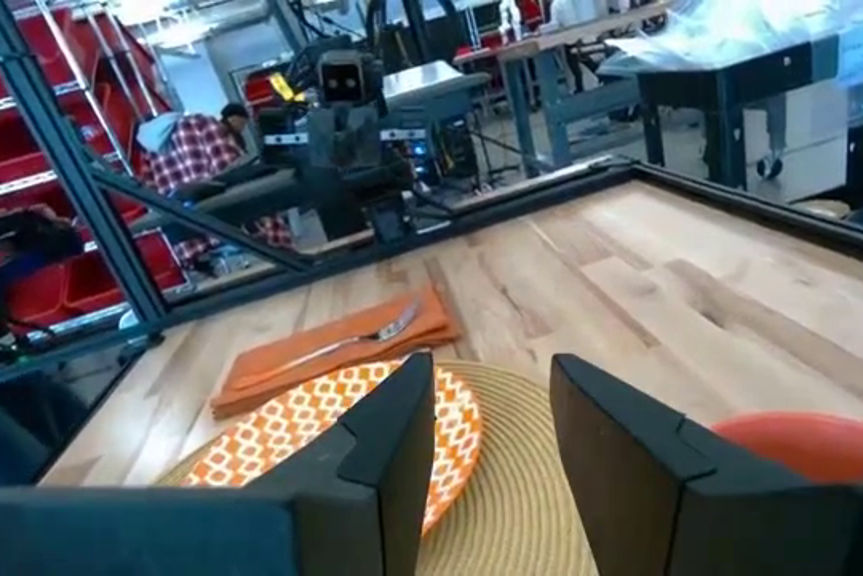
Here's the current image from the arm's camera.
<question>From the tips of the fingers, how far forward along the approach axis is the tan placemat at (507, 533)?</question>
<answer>11.9 cm</answer>
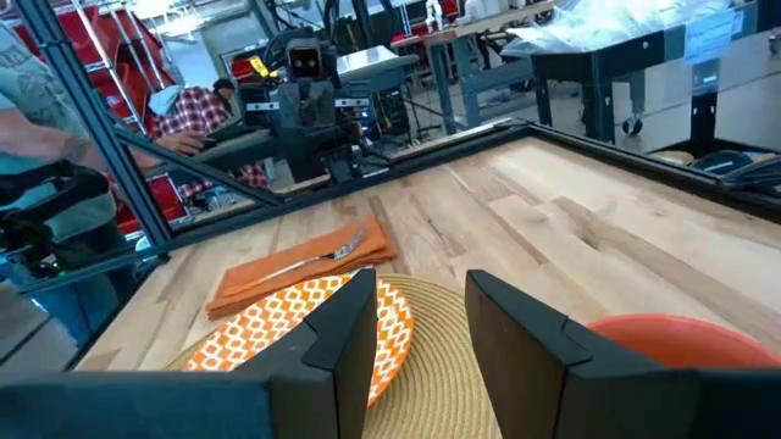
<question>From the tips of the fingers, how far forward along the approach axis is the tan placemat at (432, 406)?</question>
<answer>11.9 cm</answer>
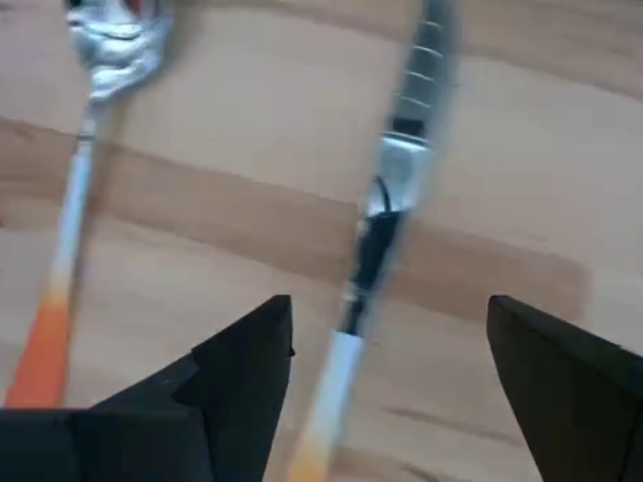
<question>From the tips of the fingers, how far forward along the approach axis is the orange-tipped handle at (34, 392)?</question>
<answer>4.9 cm</answer>
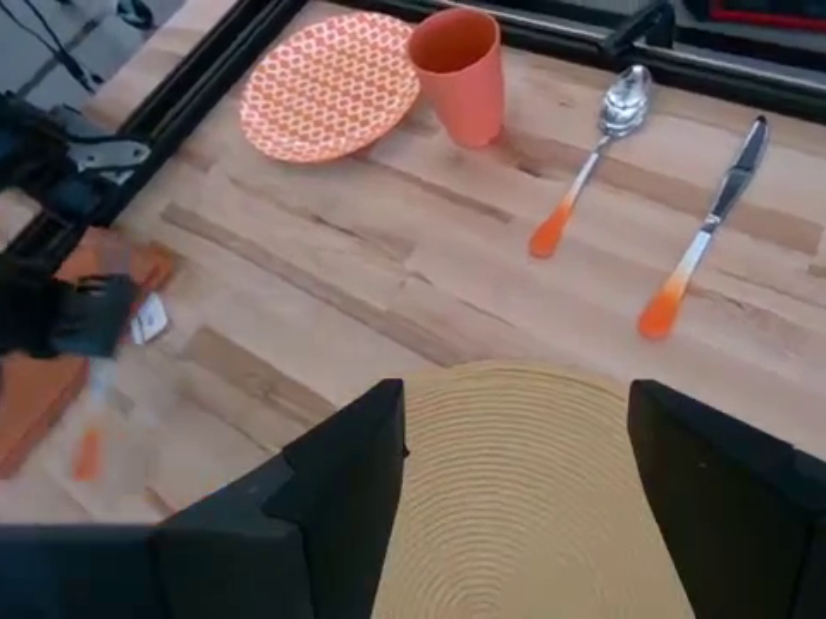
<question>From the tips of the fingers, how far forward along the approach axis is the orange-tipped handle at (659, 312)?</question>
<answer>30.9 cm</answer>
